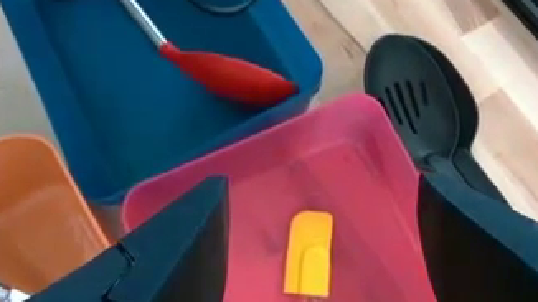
**Question:** If a tag for the gripper must sit beside it facing the black slotted spoon seen at (421,113), should it go on the gripper's right or left side?
**Answer:** right

**Question:** Which is nearer to bumping into the bottom border of the picture: the black slotted spoon seen at (421,113) or the red spoon seen at (207,65)?
**Answer:** the black slotted spoon

**Question:** Ranked by vertical place in the image, with rank 1 nearest the top edge, which of the black slotted spoon seen at (421,113) or the red spoon seen at (207,65) has the higher-numbered rank?
**Answer:** the black slotted spoon

**Question:** Which way in the image would the black slotted spoon seen at (421,113) need to slide to cover the red spoon seen at (207,65), right or left?
**Answer:** left

